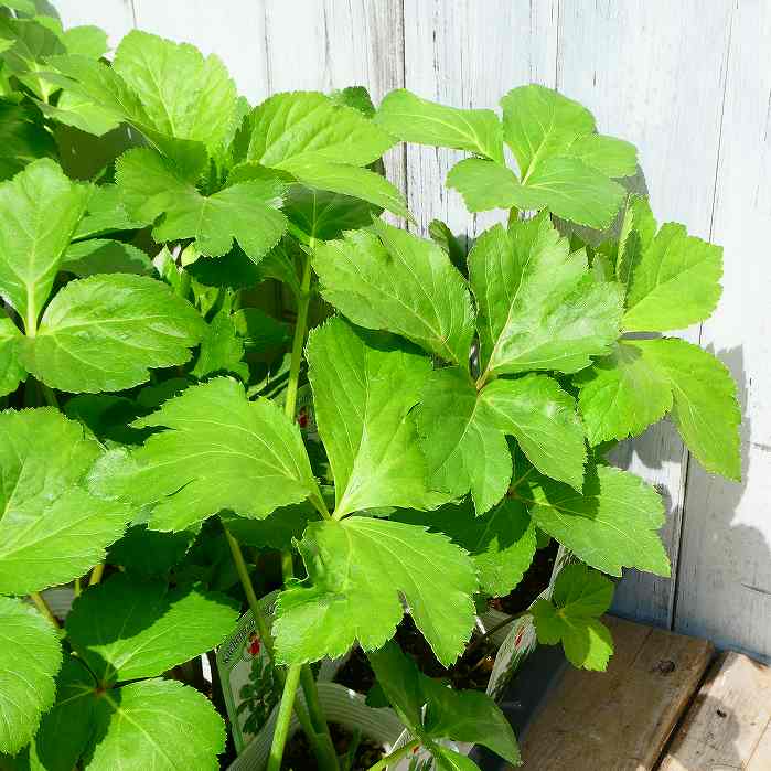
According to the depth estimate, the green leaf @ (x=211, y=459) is 568mm from the camera.
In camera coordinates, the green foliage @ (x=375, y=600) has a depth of 549mm.
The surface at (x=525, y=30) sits 730mm from the camera.
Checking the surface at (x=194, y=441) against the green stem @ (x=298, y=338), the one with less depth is the surface at (x=194, y=441).
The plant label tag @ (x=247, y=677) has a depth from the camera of 674mm.
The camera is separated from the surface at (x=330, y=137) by 657mm.
